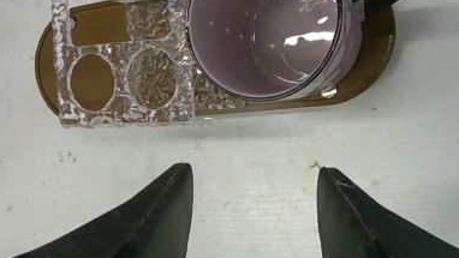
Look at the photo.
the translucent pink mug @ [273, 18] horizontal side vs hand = right
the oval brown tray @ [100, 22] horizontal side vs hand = left
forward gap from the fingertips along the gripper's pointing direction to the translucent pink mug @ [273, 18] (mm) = 178
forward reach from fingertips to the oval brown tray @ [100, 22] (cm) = 23
